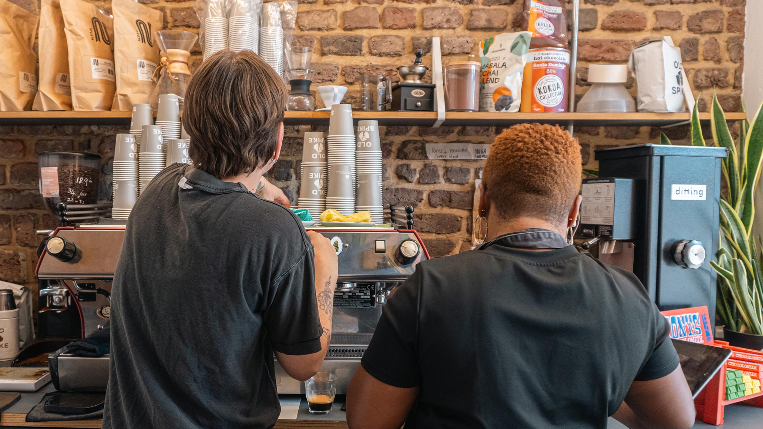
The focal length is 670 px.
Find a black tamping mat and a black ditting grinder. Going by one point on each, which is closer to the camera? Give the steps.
Black tamping mat: at (62, 416), depth: about 132.1 cm
Black ditting grinder: at (658, 219), depth: about 157.6 cm
Depths: 132.1 < 157.6
Closer to the camera: black tamping mat
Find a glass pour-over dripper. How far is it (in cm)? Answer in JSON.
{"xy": [172, 64], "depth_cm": 171.6}
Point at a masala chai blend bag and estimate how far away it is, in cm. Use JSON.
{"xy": [503, 71], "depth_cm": 173.8}
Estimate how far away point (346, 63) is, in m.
1.925
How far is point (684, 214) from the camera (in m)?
1.584
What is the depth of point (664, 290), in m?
1.577
